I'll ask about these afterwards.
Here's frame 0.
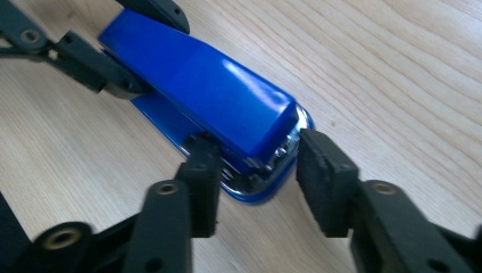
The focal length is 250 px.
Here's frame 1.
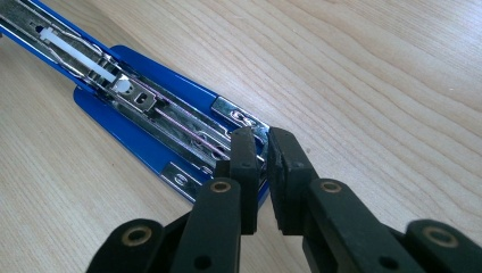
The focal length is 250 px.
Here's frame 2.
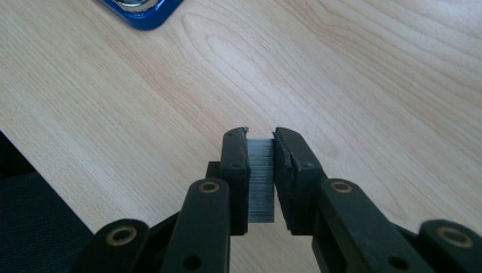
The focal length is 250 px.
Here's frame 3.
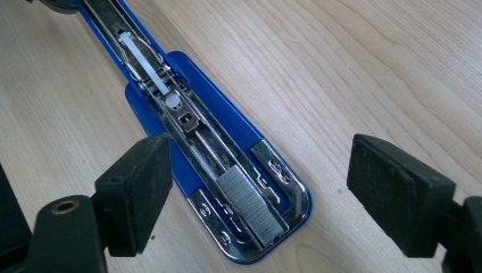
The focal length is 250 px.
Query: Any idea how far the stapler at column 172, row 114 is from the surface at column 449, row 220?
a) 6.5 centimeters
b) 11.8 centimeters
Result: b
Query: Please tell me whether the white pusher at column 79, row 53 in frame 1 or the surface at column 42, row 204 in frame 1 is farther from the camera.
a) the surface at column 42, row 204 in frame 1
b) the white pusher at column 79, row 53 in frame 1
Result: a
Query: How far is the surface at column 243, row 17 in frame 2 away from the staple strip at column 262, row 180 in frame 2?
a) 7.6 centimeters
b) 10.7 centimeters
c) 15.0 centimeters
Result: b
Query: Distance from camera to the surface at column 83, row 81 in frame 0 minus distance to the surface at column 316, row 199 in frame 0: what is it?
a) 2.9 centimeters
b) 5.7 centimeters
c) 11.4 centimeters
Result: a
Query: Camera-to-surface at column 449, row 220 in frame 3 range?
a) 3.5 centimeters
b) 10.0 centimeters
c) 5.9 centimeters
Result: c
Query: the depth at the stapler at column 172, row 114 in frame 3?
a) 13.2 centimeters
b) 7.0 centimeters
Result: a
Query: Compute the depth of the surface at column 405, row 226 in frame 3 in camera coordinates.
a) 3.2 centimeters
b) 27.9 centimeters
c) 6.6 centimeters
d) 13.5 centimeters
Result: c
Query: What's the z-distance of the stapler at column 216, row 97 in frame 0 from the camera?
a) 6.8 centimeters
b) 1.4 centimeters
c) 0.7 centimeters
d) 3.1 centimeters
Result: a
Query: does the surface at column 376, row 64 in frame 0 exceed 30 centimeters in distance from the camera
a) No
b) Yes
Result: a
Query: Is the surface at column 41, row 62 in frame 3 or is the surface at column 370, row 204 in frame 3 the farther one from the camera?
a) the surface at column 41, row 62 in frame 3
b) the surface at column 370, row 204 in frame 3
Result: a
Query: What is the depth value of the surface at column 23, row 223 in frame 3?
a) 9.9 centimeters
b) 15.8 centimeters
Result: b
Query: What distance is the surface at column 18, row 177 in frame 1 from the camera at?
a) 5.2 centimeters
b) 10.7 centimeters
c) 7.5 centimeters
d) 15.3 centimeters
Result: d
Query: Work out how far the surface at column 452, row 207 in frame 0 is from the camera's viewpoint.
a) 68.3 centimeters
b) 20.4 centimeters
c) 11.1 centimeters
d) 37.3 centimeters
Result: c
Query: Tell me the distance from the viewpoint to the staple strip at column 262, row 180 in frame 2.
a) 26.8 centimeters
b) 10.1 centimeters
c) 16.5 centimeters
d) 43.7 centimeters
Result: b
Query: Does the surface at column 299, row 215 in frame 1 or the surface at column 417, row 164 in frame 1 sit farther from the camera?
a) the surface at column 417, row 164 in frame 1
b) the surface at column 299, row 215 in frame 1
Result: a
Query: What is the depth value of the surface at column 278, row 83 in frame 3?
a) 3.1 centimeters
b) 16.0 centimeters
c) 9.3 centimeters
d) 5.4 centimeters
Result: b
